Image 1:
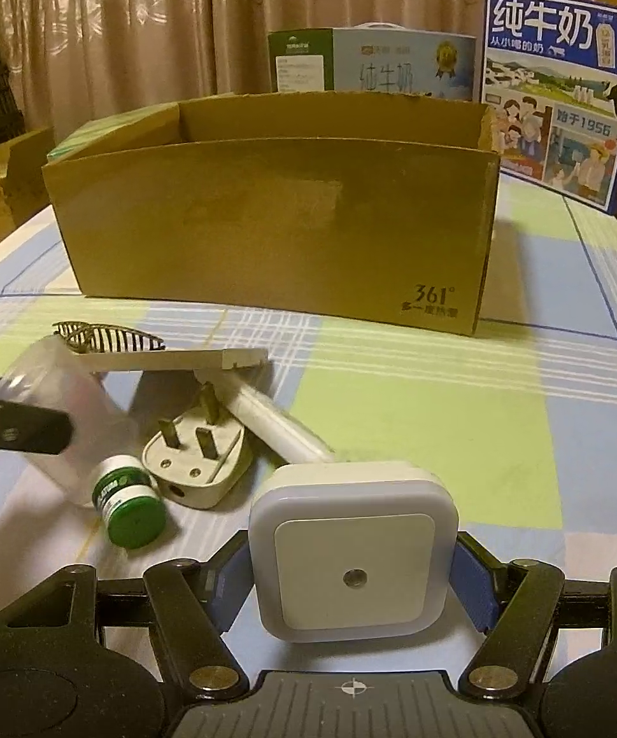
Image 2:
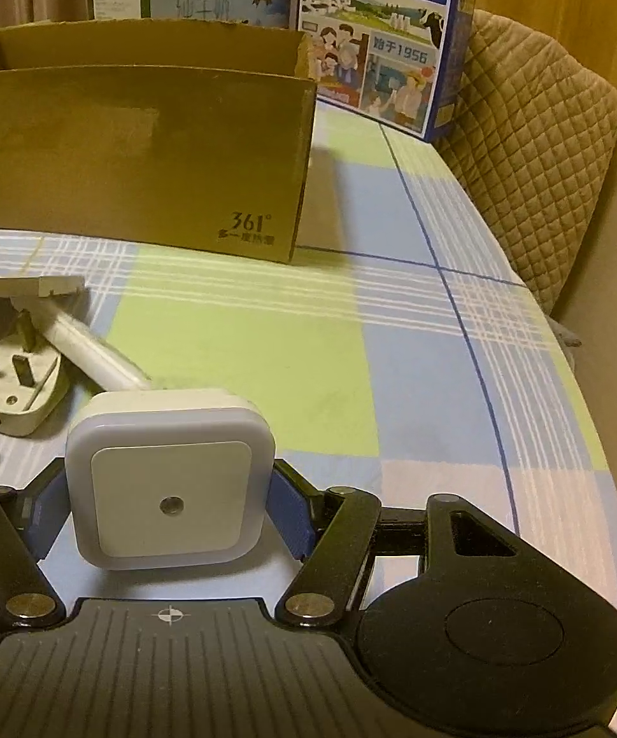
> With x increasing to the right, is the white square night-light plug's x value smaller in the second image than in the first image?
yes
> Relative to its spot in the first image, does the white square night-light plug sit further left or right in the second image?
left
